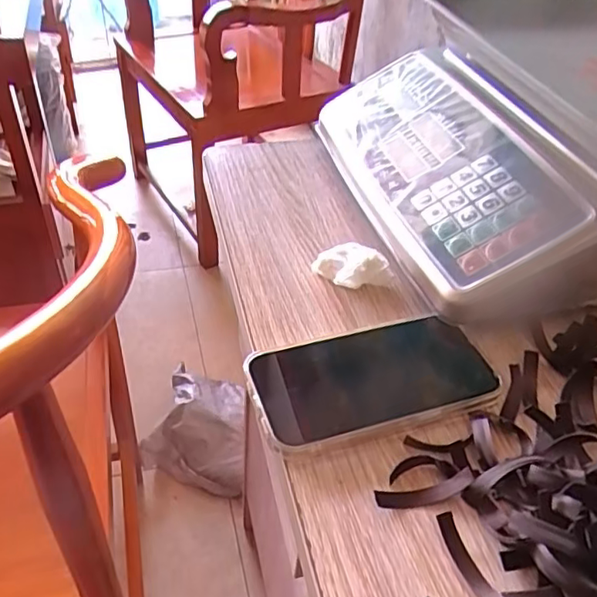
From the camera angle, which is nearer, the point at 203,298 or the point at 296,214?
the point at 296,214

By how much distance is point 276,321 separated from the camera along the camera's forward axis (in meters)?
0.399

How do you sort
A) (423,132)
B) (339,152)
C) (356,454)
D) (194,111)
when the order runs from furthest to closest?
(194,111), (339,152), (423,132), (356,454)

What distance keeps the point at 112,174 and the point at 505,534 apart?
0.586m

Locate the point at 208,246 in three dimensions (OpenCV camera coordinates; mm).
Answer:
(-235, -136, 1518)

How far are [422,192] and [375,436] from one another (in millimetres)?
202

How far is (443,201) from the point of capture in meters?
0.430

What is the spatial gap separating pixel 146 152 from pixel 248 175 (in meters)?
1.426

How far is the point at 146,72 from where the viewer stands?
1.481 metres

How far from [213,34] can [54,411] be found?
115.0 cm

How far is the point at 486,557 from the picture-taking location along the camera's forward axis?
0.945 feet

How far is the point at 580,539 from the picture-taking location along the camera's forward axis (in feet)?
0.873

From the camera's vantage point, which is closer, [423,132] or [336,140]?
[423,132]

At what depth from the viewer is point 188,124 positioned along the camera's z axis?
1324 millimetres

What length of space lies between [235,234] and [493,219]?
19.6cm

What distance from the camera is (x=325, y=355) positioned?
0.370 m

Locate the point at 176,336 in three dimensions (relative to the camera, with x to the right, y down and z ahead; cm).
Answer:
(-29.1, 9.1, 138.3)

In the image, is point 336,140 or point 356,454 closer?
point 356,454

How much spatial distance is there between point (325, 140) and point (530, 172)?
21.9cm

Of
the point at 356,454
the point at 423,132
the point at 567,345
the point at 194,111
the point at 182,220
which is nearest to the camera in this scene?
the point at 356,454

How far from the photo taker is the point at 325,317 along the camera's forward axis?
40.9 centimetres

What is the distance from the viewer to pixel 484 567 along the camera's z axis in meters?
0.283

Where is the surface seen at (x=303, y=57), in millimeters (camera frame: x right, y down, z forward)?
(13, -608, 1468)
